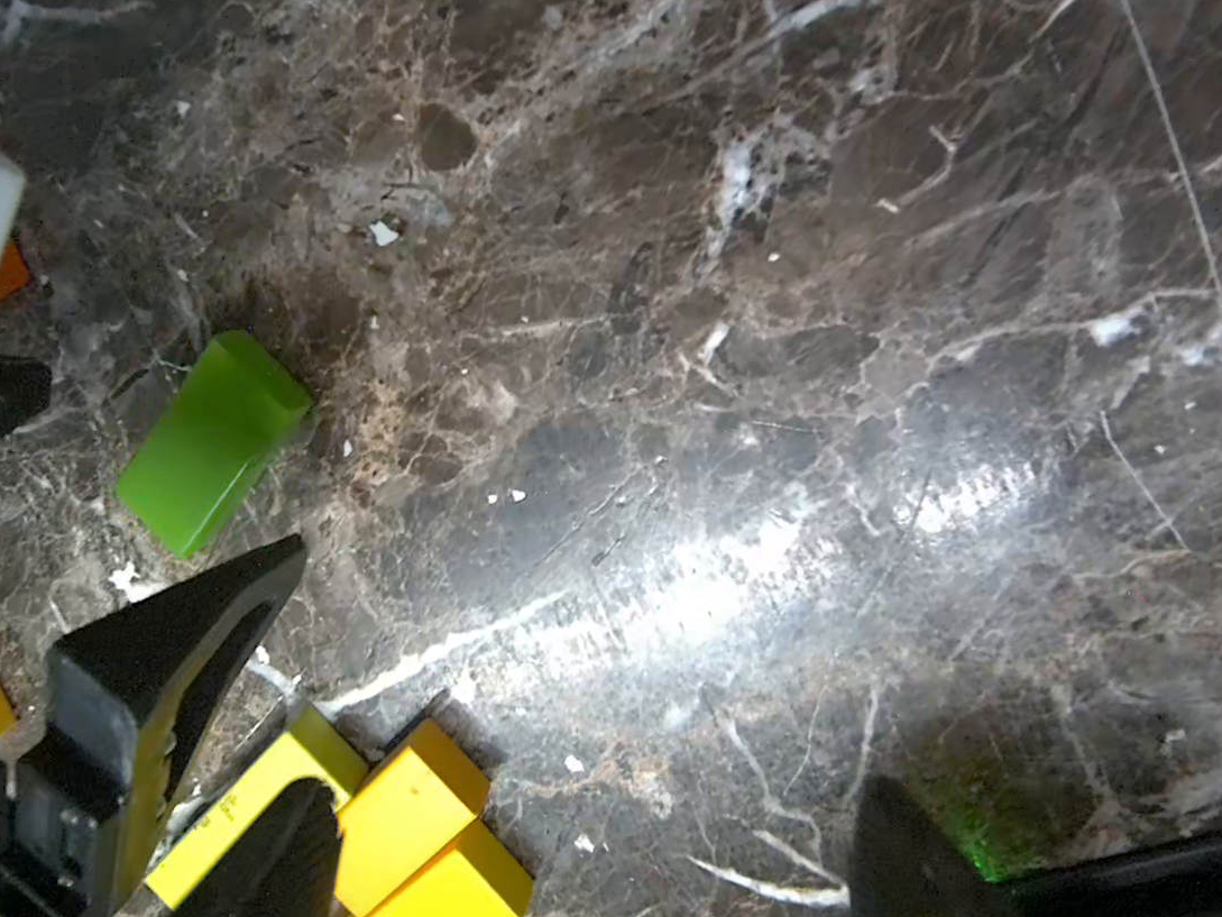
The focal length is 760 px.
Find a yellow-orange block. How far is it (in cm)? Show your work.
Location: (428, 789)
Edges: (362, 786), (433, 857)
Size in pixels = √((433 - 362)² + (857 - 786)²) = 100 px
Real size ≈ 3.0 cm
Distance from the camera = focal length × real size / size in pixels = 760 × 3.0 / 100 = 22.8 cm
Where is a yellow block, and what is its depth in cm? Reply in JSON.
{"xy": [457, 906], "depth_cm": 23.5}
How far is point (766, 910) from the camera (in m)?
0.230
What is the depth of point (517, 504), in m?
0.220
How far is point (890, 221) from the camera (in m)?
0.185
